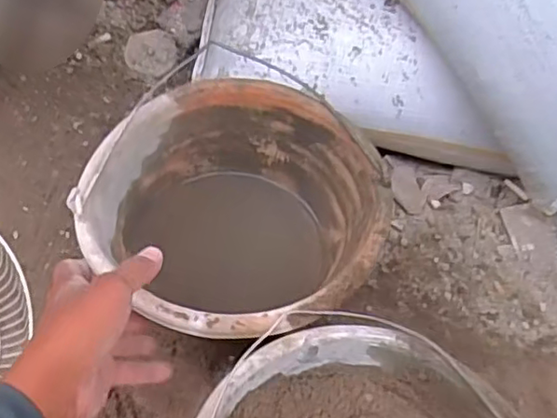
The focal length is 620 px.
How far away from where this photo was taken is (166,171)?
595 millimetres

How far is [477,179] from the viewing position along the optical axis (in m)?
0.697

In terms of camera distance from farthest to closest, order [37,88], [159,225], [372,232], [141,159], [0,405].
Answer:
[37,88] → [159,225] → [141,159] → [372,232] → [0,405]

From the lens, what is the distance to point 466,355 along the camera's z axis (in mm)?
625

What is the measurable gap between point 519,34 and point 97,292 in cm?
40.1

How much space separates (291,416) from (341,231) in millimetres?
184

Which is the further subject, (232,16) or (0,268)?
(232,16)

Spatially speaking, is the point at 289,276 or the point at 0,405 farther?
the point at 289,276

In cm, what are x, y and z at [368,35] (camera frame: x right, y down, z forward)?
(8.8, -17.1, 63.0)

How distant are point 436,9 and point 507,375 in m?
0.347

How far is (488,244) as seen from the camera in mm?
682

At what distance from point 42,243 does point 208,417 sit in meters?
0.300

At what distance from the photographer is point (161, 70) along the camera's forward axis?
736 mm

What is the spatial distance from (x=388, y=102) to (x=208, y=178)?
0.196 meters

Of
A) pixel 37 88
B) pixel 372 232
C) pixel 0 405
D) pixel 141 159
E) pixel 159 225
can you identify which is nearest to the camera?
pixel 0 405

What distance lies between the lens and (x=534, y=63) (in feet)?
1.793

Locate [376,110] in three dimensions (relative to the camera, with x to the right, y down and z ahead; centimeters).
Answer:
(9.7, -9.9, 64.1)

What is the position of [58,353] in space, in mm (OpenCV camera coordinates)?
(-126, 83, 348)

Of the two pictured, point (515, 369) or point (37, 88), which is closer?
point (515, 369)

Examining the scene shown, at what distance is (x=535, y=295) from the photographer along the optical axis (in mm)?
659

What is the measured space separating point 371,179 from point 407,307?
17.6 cm

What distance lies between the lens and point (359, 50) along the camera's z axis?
63.0 cm

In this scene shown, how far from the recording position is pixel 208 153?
23.70 inches
